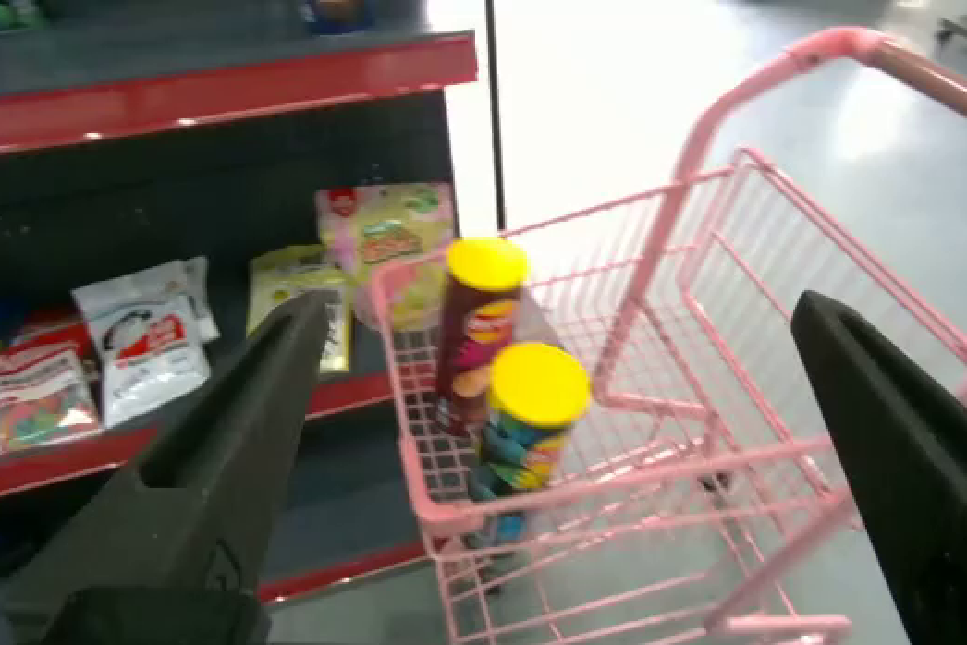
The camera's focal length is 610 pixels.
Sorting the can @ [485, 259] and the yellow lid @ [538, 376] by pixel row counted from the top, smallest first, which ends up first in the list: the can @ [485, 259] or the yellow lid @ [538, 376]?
The can
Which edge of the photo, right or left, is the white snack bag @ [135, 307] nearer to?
Left
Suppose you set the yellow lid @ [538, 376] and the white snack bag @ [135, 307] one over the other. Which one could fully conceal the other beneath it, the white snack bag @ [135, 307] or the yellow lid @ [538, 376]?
The white snack bag
